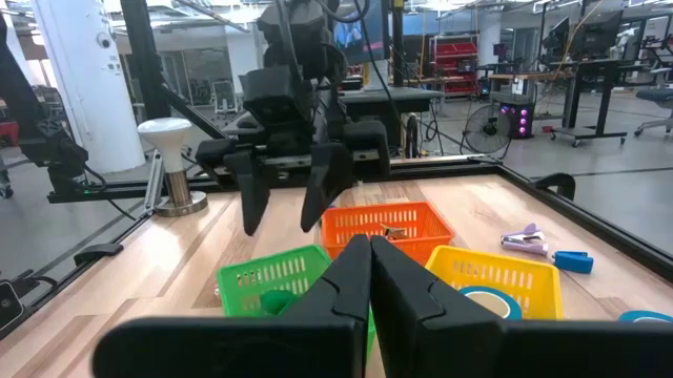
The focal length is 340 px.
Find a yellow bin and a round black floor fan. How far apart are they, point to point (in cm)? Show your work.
Yellow bin: pixel (527, 278), depth ≈ 32.8 cm
Round black floor fan: pixel (487, 132), depth ≈ 340.2 cm
Offset in the image plane ≈ 147.9 cm
Depth offset = 340.2 − 32.8 = 307.4 cm
Total distance = √(offset in the image plane² + depth offset²) = √(147.9² + 307.4²) = 341.1 cm
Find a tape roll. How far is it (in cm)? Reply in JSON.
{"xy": [489, 297], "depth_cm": 33.1}
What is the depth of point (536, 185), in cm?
62.0
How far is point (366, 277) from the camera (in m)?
0.075
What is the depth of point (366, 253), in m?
0.088
